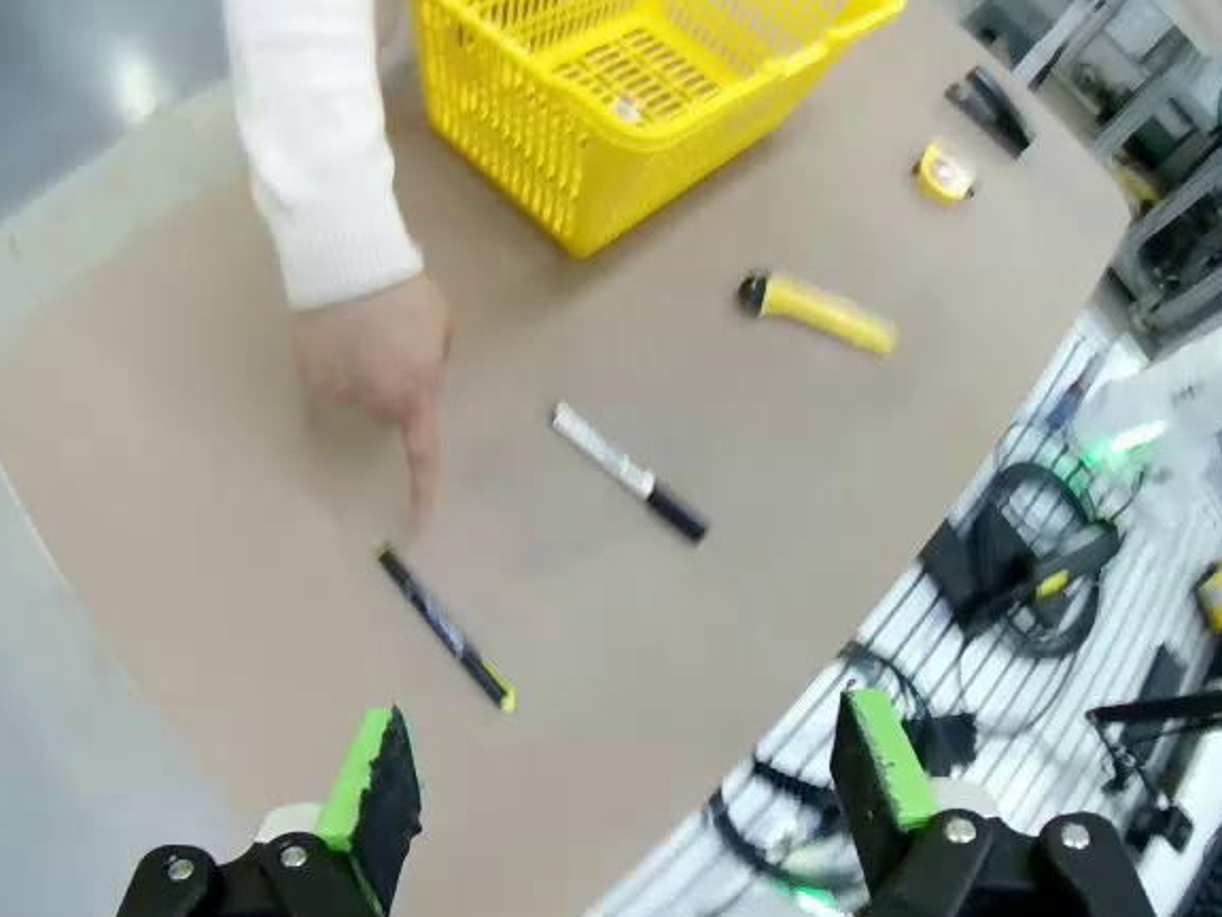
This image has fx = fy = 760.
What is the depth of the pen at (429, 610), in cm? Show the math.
True size ~ 13.4 cm
Edge pixels: (376, 550), (515, 708)
Size in the image = sqrt((515 - 376)**2 + (708 - 550)**2) = 210 px
Depth = focal length * true size / size in the image = 760 * 13.4 / 210 = 48.5 cm
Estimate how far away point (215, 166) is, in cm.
148.7
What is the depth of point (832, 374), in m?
0.60
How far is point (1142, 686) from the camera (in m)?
0.78
